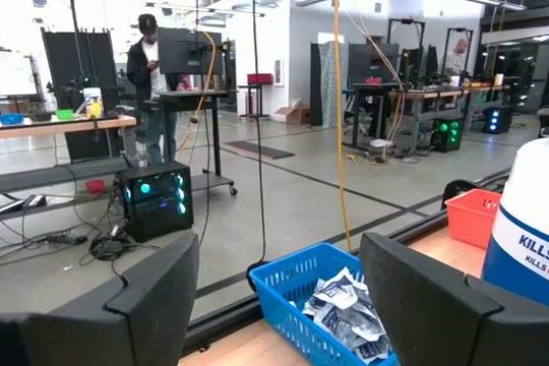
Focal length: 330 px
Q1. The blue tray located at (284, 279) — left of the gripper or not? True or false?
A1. False.

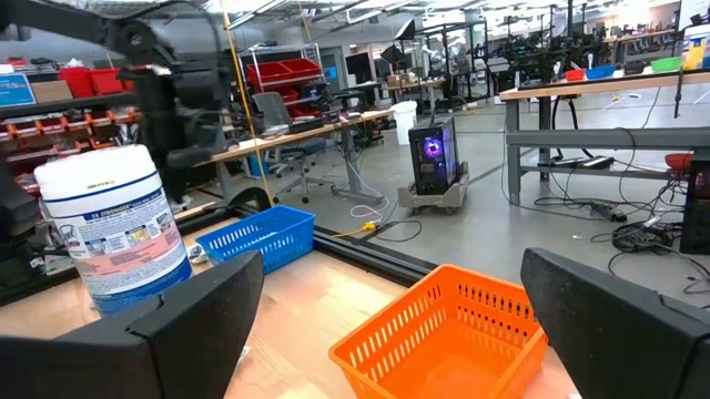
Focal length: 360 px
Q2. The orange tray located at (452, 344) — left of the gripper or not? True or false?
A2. False.

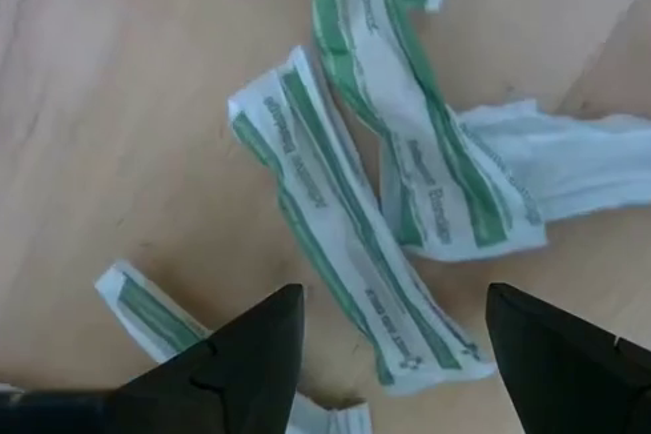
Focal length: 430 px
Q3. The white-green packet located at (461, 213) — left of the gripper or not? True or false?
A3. False.

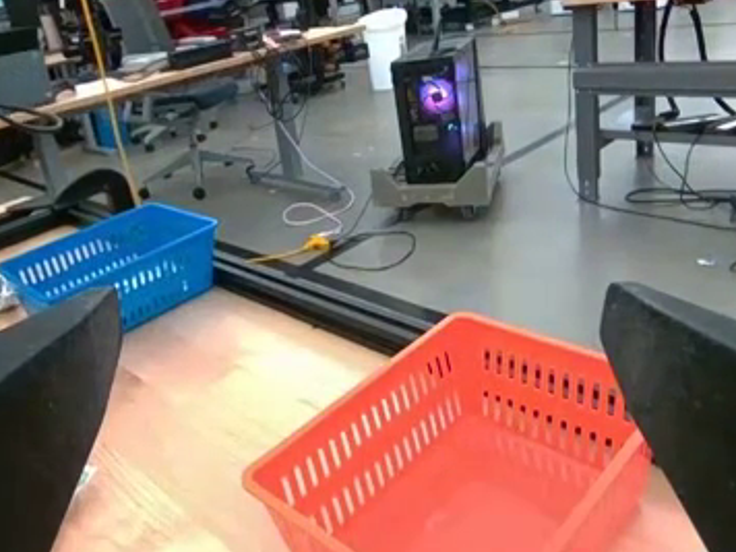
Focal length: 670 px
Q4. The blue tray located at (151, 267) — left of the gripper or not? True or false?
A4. True.

